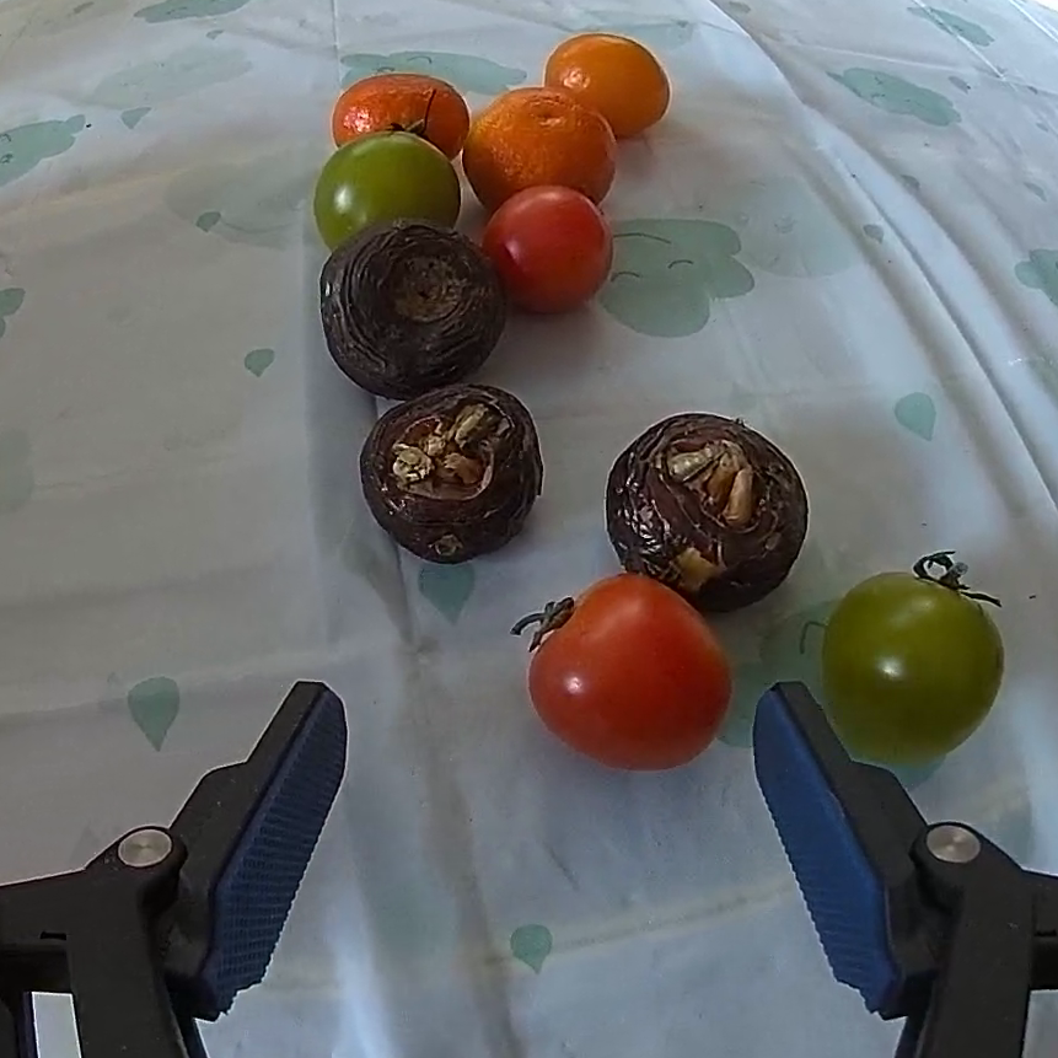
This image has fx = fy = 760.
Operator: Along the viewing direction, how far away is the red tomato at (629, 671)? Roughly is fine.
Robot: 116 millimetres
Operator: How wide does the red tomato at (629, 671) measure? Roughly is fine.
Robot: 34 millimetres
